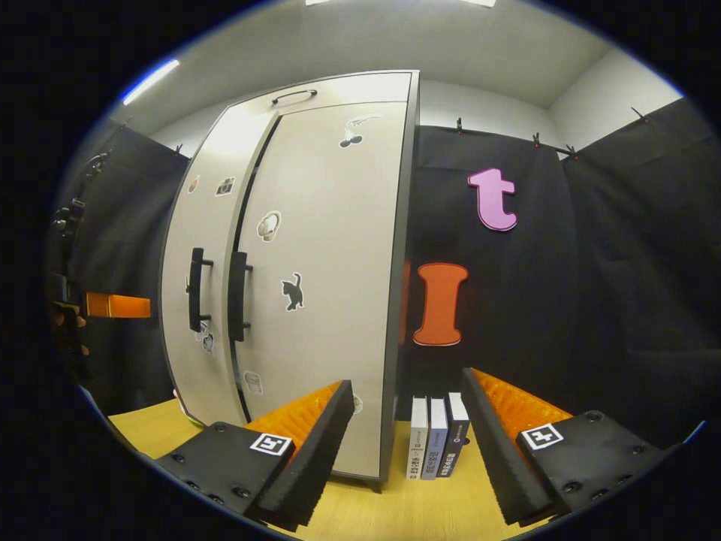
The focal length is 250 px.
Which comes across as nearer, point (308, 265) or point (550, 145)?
point (308, 265)

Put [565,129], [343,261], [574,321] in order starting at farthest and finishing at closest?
[565,129], [574,321], [343,261]

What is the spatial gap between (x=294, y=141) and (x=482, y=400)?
0.457 meters

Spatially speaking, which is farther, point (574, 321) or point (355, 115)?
point (574, 321)

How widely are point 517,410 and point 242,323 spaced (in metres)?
0.329

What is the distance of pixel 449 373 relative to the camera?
712 mm

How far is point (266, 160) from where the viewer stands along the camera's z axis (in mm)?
361

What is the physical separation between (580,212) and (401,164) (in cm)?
88.5

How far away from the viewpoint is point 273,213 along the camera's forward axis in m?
0.338

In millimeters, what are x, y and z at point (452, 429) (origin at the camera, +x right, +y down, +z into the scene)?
(177, 384, 372)

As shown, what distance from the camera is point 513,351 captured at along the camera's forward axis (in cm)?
67.5

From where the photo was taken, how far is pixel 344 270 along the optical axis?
1.016ft

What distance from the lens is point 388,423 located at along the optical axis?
289 mm

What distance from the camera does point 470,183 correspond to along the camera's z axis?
30.54 inches

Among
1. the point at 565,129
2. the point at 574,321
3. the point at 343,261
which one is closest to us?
the point at 343,261

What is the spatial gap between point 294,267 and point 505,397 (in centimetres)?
29.5

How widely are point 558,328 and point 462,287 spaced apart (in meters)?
0.439

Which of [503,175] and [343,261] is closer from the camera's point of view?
[343,261]

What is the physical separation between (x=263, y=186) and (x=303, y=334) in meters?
0.269

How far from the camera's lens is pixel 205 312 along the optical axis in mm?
304

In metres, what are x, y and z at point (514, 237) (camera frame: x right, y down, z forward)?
(0.547, -0.142, 0.723)

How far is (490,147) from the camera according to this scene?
785 mm

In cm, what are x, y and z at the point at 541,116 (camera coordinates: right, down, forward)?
(98.1, -105.6, 79.5)
